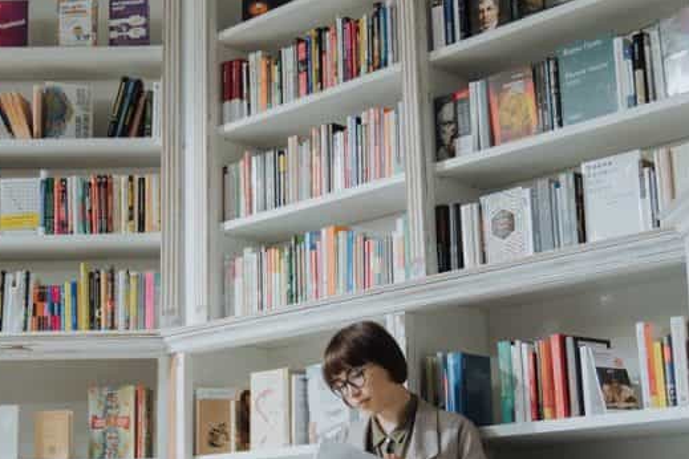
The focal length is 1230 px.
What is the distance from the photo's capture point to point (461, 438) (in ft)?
10.6

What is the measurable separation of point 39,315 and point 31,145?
64cm

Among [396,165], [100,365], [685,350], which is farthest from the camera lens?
[100,365]

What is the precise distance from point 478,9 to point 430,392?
1237mm

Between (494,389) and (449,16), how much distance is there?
3.97 feet

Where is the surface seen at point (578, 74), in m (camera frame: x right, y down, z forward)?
(0.68, -0.45, 3.67)

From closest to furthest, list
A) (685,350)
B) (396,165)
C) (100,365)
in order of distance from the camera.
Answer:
(685,350) → (396,165) → (100,365)

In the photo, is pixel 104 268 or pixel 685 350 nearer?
pixel 685 350

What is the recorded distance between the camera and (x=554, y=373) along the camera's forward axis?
3417 millimetres

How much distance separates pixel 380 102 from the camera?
14.1ft

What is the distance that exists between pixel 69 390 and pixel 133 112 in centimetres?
110

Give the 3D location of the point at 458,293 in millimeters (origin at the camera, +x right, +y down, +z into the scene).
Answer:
(331, 188, 3620)

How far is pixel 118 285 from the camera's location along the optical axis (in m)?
4.52

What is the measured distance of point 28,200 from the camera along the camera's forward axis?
4548 mm

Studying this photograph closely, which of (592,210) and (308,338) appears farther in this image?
(308,338)

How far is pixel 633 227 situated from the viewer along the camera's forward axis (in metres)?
3.42

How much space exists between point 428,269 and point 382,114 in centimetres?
62

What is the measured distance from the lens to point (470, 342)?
3.87 m

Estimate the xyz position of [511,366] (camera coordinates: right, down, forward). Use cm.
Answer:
(47, 39, 352)

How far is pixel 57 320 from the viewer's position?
14.7ft

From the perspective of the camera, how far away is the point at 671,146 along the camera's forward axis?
11.7 ft

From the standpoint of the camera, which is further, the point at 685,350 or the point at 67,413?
the point at 67,413

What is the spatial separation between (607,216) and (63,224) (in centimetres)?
207
